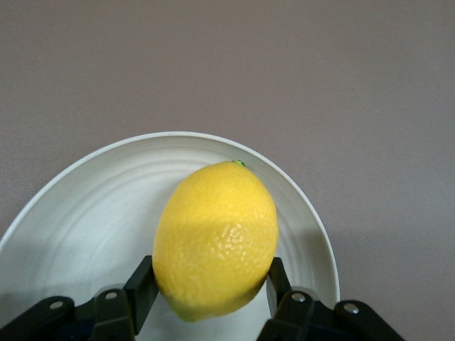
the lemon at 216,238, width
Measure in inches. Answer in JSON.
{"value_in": 2.6}

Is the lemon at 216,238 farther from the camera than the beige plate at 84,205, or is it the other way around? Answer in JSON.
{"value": "beige plate"}

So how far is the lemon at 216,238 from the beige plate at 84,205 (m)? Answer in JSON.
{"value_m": 0.085}

